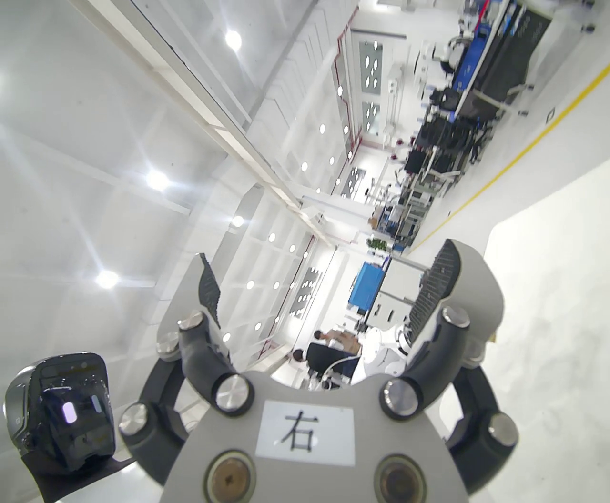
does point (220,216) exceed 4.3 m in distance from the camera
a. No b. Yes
b.

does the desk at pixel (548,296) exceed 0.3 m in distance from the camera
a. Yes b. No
a.

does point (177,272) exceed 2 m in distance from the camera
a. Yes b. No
a.

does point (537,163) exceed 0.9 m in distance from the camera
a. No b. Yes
b.

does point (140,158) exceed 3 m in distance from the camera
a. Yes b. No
a.

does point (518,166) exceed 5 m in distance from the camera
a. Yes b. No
b.

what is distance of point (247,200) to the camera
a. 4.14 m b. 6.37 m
b.

